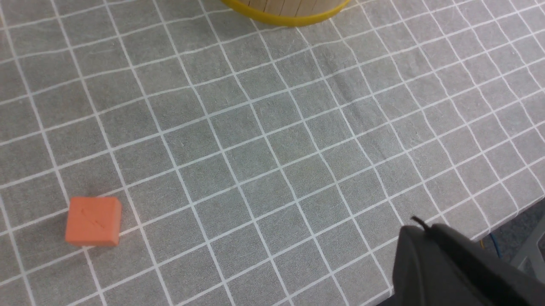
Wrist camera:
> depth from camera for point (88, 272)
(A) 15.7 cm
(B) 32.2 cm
B
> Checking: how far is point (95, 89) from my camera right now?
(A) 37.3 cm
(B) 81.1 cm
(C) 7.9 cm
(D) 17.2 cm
A
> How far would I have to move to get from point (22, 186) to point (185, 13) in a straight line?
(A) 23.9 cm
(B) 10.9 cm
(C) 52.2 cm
A
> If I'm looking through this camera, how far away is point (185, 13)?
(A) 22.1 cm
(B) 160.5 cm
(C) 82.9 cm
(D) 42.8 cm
D
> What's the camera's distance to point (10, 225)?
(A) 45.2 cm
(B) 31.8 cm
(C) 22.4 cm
B
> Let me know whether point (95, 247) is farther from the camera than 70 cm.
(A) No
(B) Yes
A
